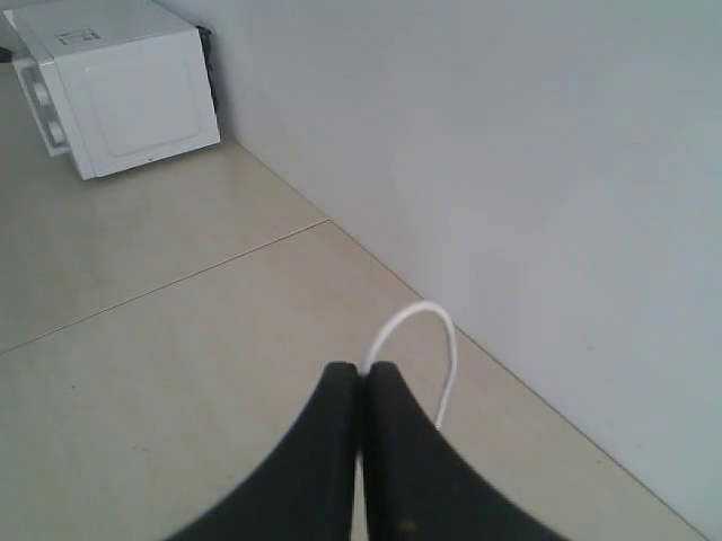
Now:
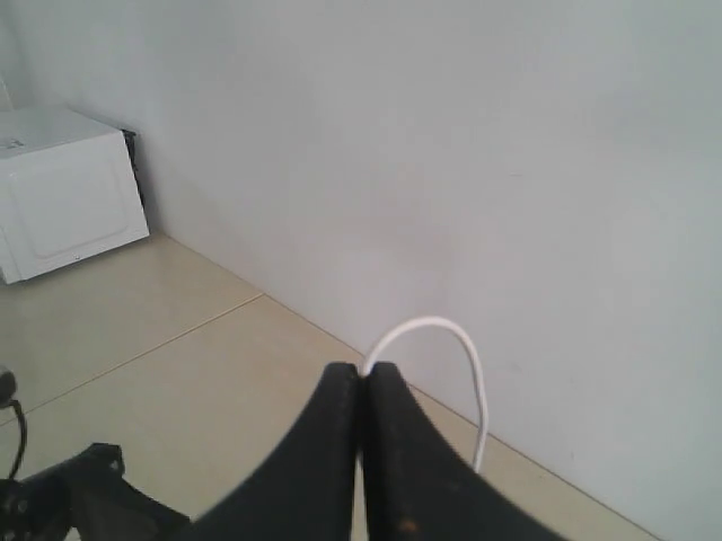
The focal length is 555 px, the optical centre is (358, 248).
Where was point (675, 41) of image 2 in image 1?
out of view
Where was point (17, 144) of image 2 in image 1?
[94, 36]
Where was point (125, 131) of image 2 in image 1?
[201, 28]
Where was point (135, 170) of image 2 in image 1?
[210, 72]
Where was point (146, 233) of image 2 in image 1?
[217, 139]
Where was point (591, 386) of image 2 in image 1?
[677, 387]
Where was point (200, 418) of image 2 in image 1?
[255, 344]
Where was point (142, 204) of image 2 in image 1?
[215, 108]
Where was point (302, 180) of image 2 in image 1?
[380, 109]
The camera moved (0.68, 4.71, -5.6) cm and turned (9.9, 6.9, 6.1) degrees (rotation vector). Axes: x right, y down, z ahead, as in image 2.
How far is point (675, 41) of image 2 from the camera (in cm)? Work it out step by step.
Same point in image 1: out of view, so can't triangulate
Depth ≈ 40.5 cm
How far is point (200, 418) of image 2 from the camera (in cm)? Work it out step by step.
Same point in image 1: (255, 344)
Lens distortion: small
Corrected for the turn = (255, 344) rotated by (-9.9, -6.9, -6.1) degrees = (194, 467)
Parallax in y = 467 - 418 = 49 px
Pixels from centre = 467 - 248 = 219 px
Depth = (focal length × move down - pixels from centre × move ahead) / parallax = (555 × 4.71 - 219 × (-5.6)) / 49 = (2614.05 - (-1226.4)) / 49 = 3840.45 / 49 = 78.4 cm
